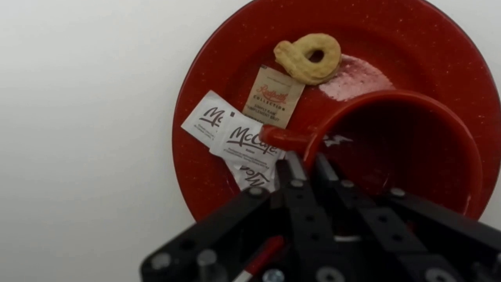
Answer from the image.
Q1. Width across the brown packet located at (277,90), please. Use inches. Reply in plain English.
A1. To fit around the brown packet located at (277,90), the fingers should spread 1.6 in.

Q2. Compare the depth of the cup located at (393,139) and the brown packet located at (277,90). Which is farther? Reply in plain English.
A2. Of the two, the cup located at (393,139) and the brown packet located at (277,90), the farther is the brown packet.

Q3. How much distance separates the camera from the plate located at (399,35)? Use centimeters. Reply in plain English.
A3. The distance between the lens and the plate located at (399,35) is 22.0 cm.

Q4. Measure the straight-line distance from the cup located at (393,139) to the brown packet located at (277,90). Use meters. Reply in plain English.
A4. The estimated distance from the brown packet located at (277,90) to the cup located at (393,139) is 0.100 m.

